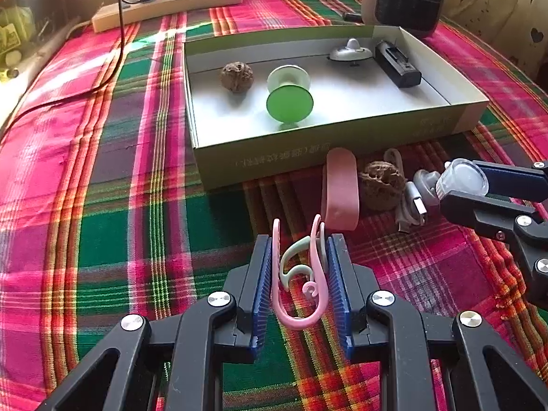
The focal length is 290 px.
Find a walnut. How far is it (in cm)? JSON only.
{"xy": [237, 78], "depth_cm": 21.8}
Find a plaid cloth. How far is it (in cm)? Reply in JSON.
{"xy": [93, 222], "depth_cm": 14.7}
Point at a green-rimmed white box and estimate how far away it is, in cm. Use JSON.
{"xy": [362, 127], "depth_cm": 17.3}
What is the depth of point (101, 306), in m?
0.116
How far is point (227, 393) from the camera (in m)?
0.100
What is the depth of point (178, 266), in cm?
13.9
